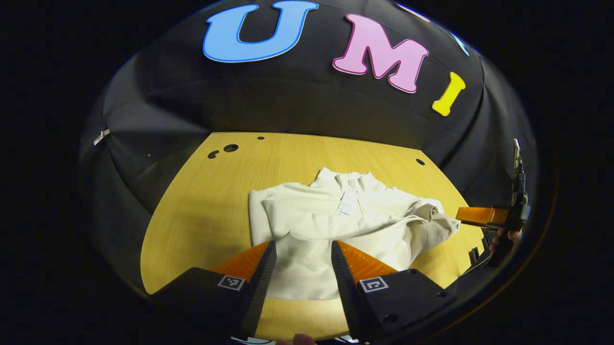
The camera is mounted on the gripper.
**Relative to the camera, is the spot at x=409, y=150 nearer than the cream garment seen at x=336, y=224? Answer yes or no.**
No

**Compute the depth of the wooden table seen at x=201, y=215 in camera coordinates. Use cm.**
27.9

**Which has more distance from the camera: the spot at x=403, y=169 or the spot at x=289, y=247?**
spot at x=403, y=169

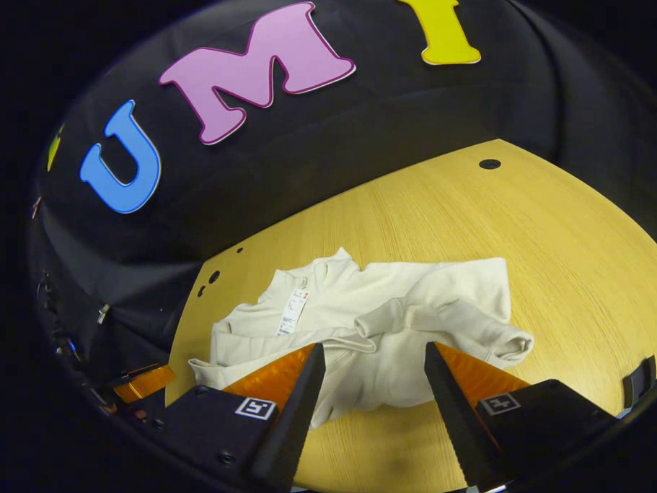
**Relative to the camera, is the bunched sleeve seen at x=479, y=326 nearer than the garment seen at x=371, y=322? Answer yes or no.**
Yes

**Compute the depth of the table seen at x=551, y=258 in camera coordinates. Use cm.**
21.3

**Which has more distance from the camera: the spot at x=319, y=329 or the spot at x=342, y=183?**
spot at x=342, y=183

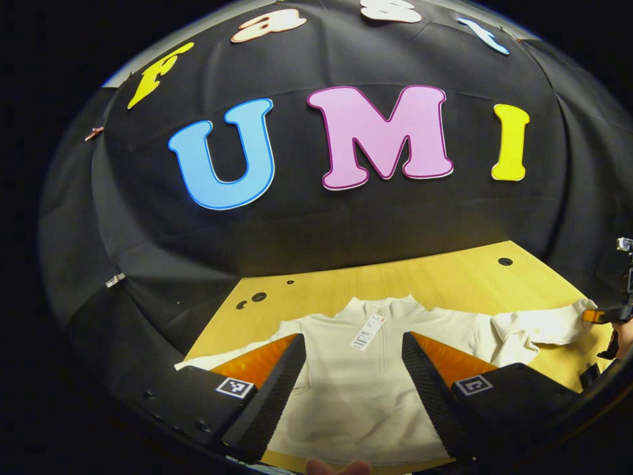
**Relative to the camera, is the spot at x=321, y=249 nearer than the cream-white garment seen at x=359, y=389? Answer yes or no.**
No

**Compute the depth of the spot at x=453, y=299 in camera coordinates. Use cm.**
43.5

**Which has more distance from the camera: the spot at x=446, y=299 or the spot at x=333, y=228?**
spot at x=333, y=228

